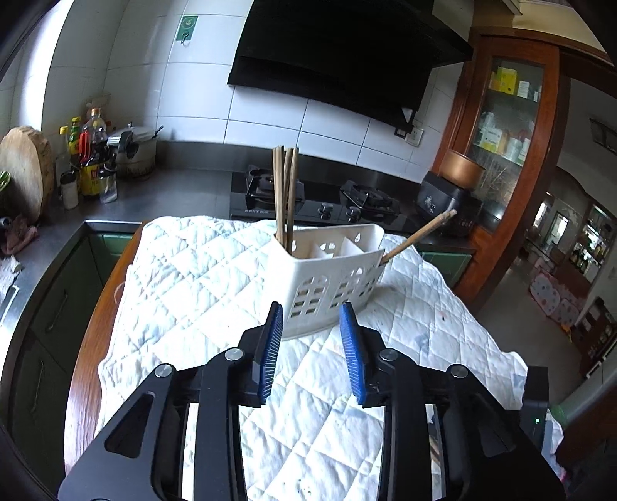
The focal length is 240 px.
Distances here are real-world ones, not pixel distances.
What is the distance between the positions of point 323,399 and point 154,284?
1.041ft

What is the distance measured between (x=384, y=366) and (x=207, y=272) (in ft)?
1.294

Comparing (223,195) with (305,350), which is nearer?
(305,350)

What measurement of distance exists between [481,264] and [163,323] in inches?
51.01

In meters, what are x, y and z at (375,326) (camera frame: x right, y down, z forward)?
(0.111, 0.135, 0.390)

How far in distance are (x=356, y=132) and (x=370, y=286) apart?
0.951m

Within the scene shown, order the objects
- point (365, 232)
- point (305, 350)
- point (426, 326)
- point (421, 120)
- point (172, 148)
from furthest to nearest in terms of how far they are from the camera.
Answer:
point (421, 120) > point (172, 148) > point (426, 326) > point (365, 232) > point (305, 350)

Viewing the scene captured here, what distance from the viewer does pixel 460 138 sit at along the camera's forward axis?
1.095 m

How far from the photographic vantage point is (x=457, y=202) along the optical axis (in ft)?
2.938

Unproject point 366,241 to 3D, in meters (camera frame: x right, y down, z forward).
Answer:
(0.093, -0.013, 0.396)

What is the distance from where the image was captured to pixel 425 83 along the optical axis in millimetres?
882

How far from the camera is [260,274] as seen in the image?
0.434 meters

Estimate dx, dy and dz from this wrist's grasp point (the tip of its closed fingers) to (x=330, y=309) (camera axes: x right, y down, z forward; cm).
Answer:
(2.8, 5.3, 20.8)

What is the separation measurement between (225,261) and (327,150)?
0.861 meters

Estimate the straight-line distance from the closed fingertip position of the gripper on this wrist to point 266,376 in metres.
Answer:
0.059

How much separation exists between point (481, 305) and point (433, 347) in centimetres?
113.1

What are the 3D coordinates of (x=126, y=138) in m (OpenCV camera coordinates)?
(-0.615, -0.369, 0.546)

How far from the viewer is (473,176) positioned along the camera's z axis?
87.1 cm

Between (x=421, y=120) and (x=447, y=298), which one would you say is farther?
(x=421, y=120)

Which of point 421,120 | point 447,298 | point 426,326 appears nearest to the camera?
point 426,326

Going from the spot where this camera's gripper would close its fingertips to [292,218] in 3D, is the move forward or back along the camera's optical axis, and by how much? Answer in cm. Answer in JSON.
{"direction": "forward", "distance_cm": 13.1}

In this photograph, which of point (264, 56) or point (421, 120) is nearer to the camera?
point (264, 56)

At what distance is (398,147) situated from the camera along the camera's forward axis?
3.844 feet

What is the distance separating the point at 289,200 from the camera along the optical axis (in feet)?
0.831

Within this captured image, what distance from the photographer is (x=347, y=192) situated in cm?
103.5

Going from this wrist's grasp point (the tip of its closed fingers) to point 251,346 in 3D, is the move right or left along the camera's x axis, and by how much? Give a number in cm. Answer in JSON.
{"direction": "left", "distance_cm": 2.3}

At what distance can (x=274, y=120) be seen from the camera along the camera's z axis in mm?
941
